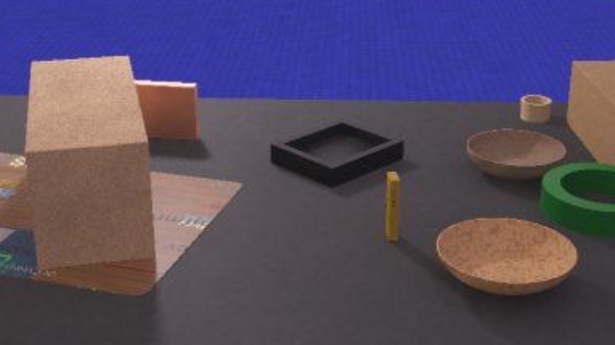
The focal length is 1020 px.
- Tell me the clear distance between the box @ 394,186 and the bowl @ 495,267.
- 0.05 m.
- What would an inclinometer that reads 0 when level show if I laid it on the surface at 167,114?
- 90°.
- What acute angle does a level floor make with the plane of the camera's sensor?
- 66°.
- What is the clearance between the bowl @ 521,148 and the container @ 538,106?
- 0.09 m.
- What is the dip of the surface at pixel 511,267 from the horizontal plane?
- 0°.
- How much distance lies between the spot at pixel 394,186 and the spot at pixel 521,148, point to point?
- 0.24 m.
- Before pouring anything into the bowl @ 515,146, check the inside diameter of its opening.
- 0.09 m.
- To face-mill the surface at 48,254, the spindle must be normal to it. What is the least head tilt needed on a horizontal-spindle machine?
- 0°.
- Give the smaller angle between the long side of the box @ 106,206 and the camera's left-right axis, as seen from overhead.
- 77°.
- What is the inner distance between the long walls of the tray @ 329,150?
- 0.07 m.
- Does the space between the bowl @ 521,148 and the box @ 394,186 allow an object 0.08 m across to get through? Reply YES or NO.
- YES.
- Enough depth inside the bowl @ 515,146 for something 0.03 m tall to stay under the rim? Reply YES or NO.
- NO.
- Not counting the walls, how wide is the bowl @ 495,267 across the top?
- 0.11 m.
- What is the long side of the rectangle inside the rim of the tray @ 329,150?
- 0.09 m.
